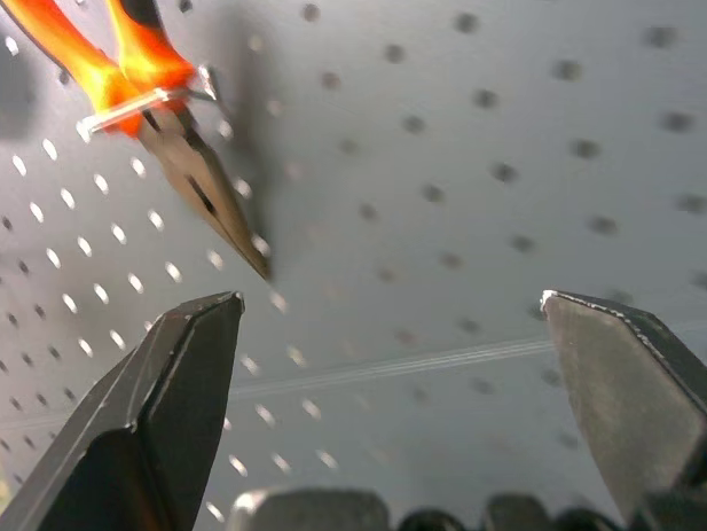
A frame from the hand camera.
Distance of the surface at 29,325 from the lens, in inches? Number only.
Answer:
9.4
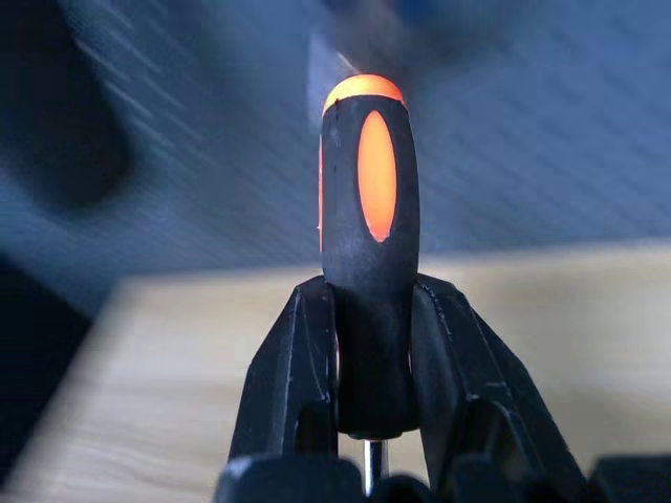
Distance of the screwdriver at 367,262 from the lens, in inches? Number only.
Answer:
3.6
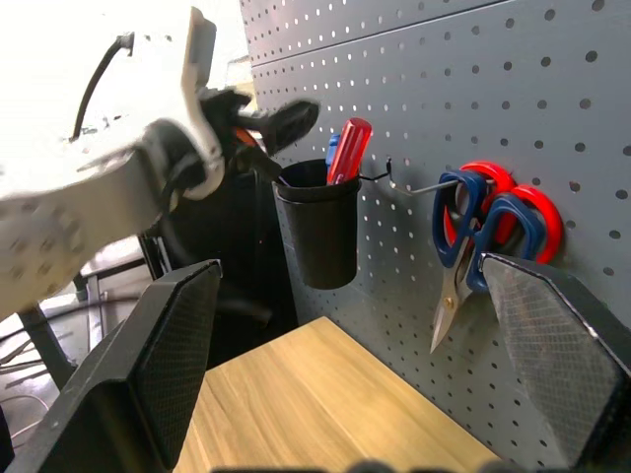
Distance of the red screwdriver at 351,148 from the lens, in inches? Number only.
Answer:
12.8
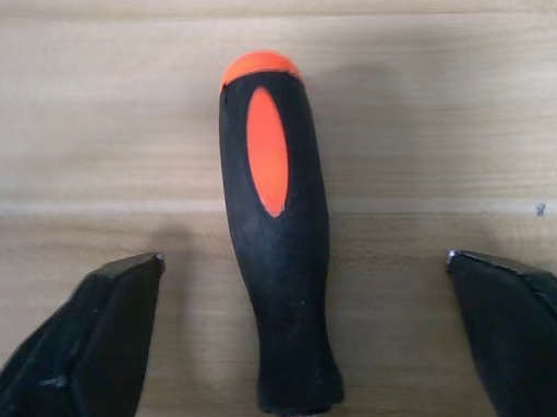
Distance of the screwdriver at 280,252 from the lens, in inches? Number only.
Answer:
3.8
